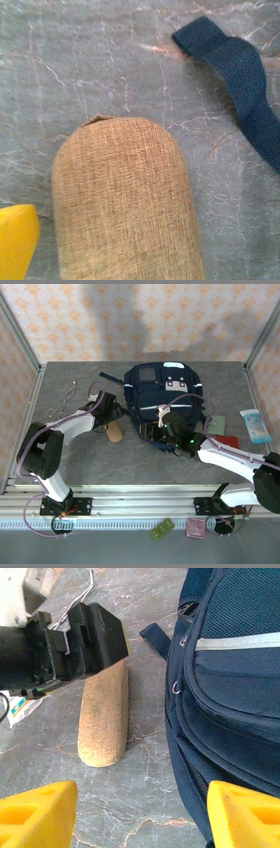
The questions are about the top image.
range to the loose strap near (256, 124) from gripper tips:
9.2 centimeters.
forward gap from the jaw tips along the approach axis to the case near (122, 199):
1.3 centimeters.
left/right shift for the case near (122, 199):
1.8 centimeters left.
